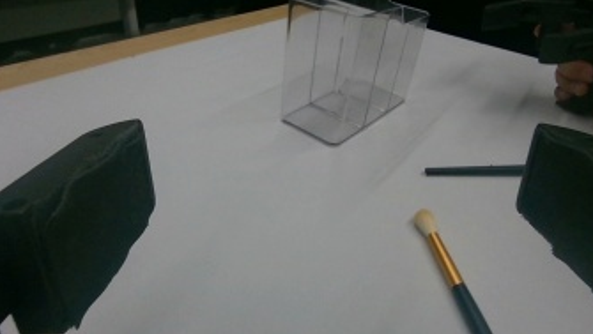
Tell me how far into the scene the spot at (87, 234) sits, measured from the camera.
6.6 cm

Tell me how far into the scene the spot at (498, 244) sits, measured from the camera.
23.0 cm

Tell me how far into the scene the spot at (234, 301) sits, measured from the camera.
18.7 cm

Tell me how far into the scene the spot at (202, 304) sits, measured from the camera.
18.5 cm

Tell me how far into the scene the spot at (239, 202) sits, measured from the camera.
24.2 cm

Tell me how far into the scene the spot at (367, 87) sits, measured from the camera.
29.3 cm

